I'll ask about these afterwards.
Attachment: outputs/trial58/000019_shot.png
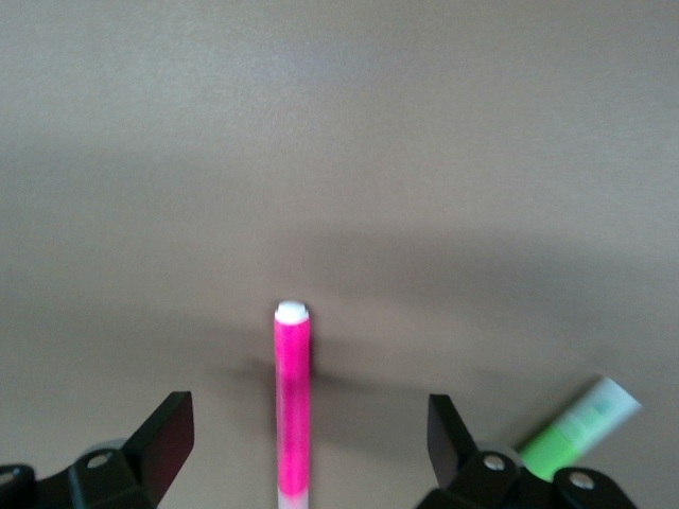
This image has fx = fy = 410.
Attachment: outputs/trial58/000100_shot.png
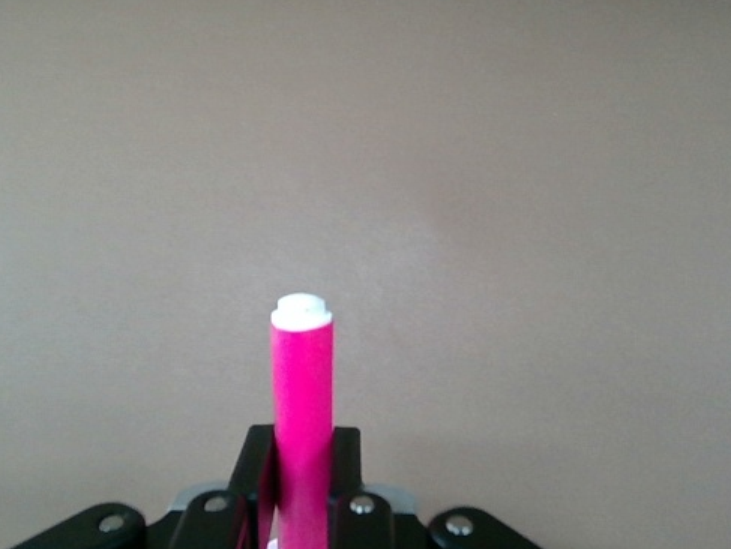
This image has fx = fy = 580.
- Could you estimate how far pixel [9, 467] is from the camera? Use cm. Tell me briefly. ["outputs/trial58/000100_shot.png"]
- 32.7 centimetres or so.
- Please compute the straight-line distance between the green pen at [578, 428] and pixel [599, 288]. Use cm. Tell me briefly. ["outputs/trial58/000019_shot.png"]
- My estimate is 6.6 centimetres.
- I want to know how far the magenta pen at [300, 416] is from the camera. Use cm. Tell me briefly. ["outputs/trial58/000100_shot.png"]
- That's 13.8 centimetres.
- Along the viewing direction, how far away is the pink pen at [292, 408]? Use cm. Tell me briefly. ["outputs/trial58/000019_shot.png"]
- 19.2 centimetres, roughly.
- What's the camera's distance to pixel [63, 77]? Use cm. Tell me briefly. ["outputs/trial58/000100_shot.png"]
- The depth is 39.0 centimetres.
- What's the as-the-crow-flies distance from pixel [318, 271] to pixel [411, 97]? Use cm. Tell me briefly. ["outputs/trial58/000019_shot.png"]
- 8.5 centimetres
